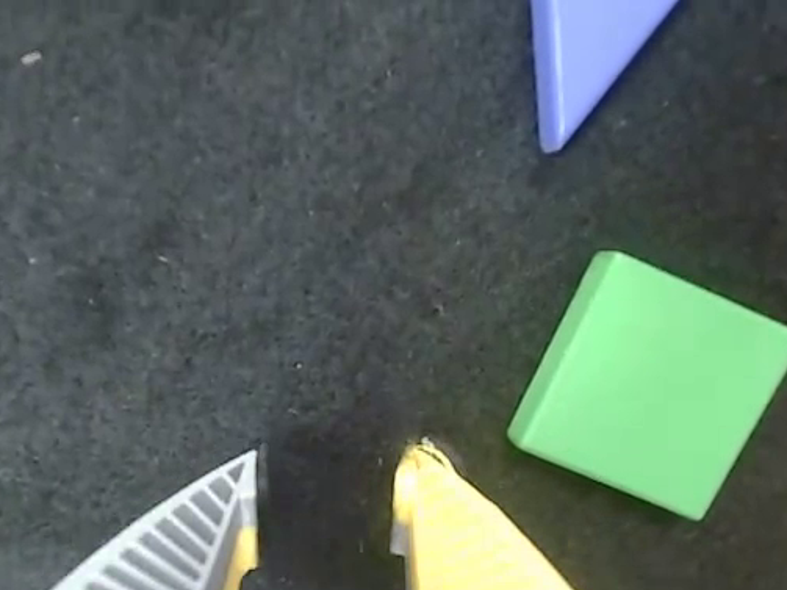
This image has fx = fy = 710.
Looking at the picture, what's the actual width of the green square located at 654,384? 39 mm
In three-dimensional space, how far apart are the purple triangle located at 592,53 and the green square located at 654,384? 58 mm
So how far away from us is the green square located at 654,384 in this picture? 128 mm
